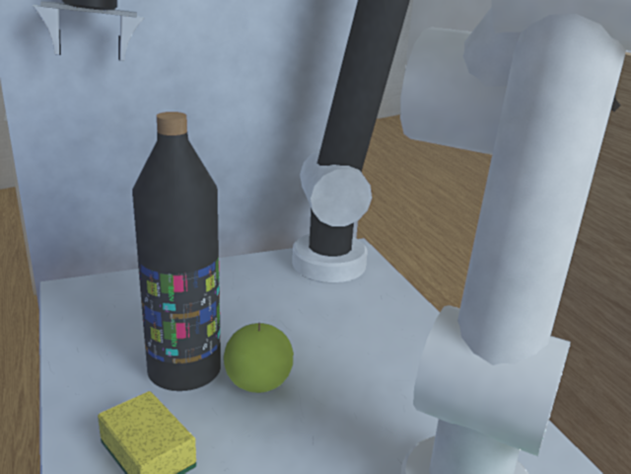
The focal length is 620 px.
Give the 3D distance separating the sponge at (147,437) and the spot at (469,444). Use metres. 0.302 meters
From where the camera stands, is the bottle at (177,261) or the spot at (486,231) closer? the spot at (486,231)
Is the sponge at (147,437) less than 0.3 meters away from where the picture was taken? no
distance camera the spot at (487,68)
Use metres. 0.467 meters
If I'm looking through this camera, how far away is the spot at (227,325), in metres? 0.842 meters
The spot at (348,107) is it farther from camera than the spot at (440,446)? yes
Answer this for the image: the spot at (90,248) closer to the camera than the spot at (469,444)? no
